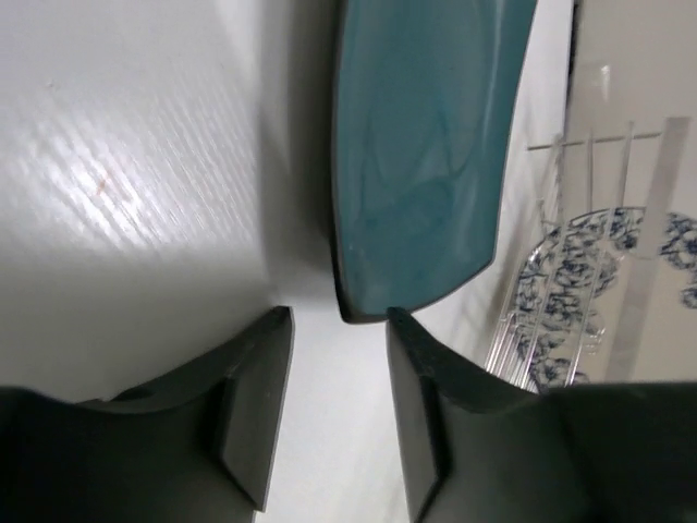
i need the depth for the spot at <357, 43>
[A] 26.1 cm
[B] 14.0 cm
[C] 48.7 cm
[B]
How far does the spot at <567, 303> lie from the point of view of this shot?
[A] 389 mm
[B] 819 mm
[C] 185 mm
[A]
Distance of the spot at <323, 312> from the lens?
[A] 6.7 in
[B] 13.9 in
[A]
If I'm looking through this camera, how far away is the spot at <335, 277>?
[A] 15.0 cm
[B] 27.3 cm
[A]
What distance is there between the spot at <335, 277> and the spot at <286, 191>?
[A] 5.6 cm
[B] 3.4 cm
[B]
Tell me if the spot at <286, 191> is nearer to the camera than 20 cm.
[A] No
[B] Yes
[B]
